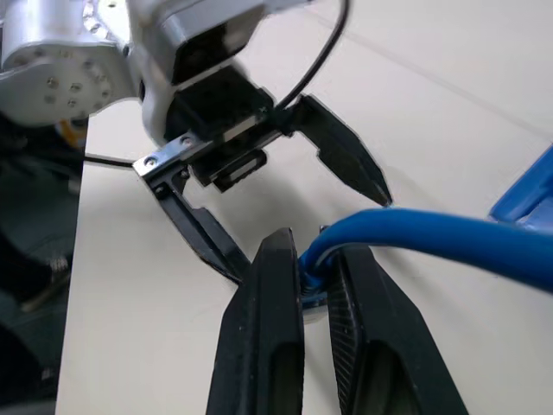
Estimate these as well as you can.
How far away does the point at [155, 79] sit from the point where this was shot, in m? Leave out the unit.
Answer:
0.167
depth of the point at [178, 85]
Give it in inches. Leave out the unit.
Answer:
6.5
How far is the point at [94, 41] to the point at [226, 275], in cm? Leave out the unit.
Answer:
15.6
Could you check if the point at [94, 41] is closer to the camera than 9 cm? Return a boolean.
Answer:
false
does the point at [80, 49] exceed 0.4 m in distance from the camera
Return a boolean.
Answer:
false
